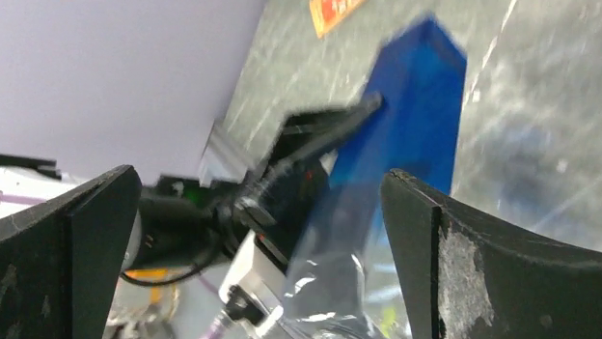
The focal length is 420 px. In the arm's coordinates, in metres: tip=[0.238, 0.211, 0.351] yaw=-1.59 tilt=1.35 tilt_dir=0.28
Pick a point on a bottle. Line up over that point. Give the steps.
Bottle: pixel (419, 107)
Where the gripper would land: (600, 226)
Offset right in the image: about -0.035 m
Offset up in the image: about 0.073 m
Image right, in the arm's axes = (cos(yaw), sin(yaw)) = (cos(-1.59), sin(-1.59)) = (-0.019, -1.000)
Image up, in the arm's axes = (-sin(yaw), cos(yaw)) = (1.000, -0.019)
Move = offset right * image right + offset up * image up = -0.035 * (-0.019, -1.000) + 0.073 * (1.000, -0.019) = (0.074, 0.034) m
New position = tip + move = (0.238, 0.211) + (0.074, 0.034) = (0.312, 0.245) m
Length of the move = sqrt(0.074^2 + 0.034^2) = 0.081 m
Already lined up (within 0.02 m)? 0.081 >= 0.02, so no
